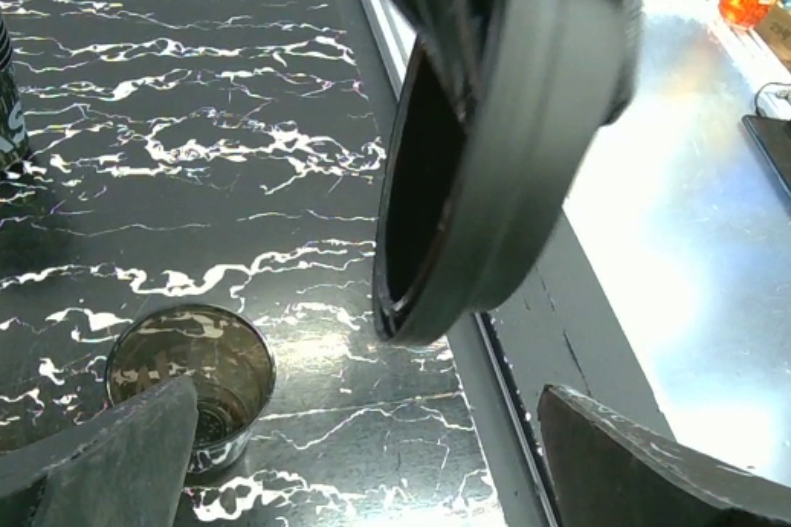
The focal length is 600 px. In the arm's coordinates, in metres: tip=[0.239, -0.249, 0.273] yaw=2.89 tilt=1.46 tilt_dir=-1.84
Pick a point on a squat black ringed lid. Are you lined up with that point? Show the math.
Squat black ringed lid: pixel (500, 150)
Going straight down, the gripper lands at: (371, 400)
Gap right in the image ≈ 0.006 m
Gap up in the image ≈ 0.005 m
Image right, in the arm's axes = (cos(yaw), sin(yaw)) = (cos(2.89), sin(2.89)) = (-0.969, 0.249)
Image up, in the arm's axes = (-sin(yaw), cos(yaw)) = (-0.249, -0.969)
Move = gap right * image right + gap up * image up = 0.006 * (-0.969, 0.249) + 0.005 * (-0.249, -0.969) = (-0.007, -0.003) m
New position = tip + move = (0.239, -0.249) + (-0.007, -0.003) = (0.232, -0.252) m
Distance to move = sqrt((-0.007)^2 + (-0.003)^2) = 0.008 m
Lined up (within 0.02 m)? 0.008 < 0.02, so yes
